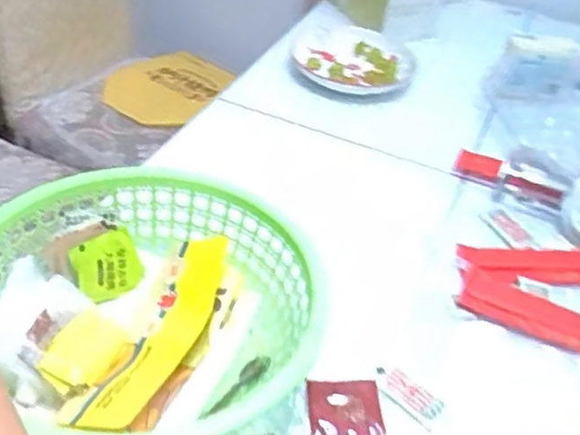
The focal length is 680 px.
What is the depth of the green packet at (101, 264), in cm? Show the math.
Opposite edges: (75, 283), (138, 254)
Actual size ≈ 6.9 cm
Apparent size = √((138 - 75)² + (283 - 254)²) = 69 px
Distance from the camera = focal length · actual size / apparent size = 680 · 6.9 / 69 = 68.0 cm
